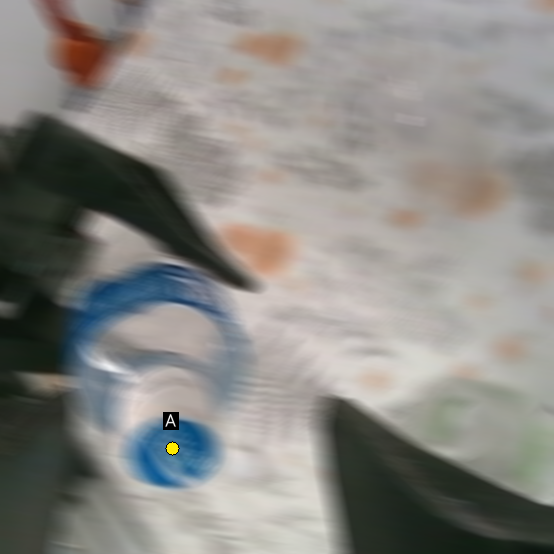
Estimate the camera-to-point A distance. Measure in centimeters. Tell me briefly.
The camera sees point A at a depth of 17.1 cm.
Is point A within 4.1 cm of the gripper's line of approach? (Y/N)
Y
